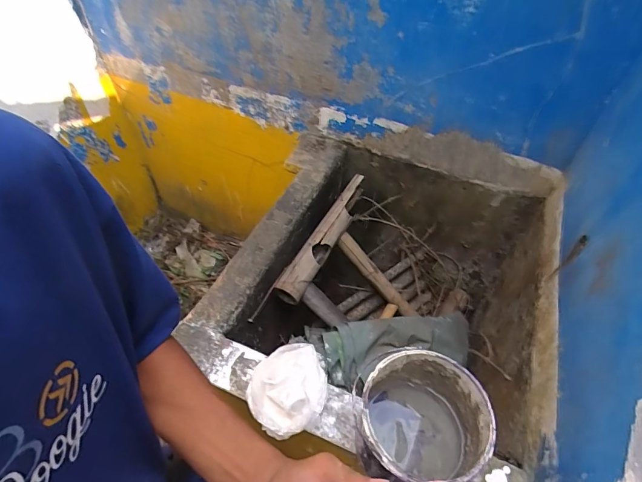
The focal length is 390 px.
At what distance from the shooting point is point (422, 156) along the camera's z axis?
1214 millimetres

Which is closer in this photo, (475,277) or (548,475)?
(548,475)

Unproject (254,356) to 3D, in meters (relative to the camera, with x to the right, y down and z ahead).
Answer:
(-0.139, 0.240, 0.803)

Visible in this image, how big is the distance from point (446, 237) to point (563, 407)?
866mm

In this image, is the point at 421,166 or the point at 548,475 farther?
the point at 421,166

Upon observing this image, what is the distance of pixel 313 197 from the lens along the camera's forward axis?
1.147 metres

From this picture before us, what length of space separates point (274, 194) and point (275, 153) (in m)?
0.251

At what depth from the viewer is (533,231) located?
1.235 m

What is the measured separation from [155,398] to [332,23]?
39.43 inches

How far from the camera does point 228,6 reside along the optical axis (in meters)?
1.105

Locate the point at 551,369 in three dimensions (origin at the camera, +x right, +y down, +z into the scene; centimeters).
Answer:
(44.5, 24.8, 74.5)

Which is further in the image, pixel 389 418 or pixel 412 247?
pixel 412 247

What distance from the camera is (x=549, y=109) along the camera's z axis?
38.18 inches

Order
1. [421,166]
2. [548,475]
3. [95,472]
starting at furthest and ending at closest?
[421,166]
[548,475]
[95,472]

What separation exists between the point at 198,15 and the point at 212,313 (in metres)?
0.906

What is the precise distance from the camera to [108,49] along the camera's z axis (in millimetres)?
1404

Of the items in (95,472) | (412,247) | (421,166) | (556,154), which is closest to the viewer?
(95,472)

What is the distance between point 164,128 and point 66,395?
60.49 inches

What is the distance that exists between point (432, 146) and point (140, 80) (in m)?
1.110

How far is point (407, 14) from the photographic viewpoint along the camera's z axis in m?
0.951

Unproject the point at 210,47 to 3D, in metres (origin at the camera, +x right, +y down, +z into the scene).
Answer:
(-0.352, -0.616, 1.226)

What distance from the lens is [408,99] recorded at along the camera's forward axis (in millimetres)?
1100

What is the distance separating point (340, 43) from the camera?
3.500ft
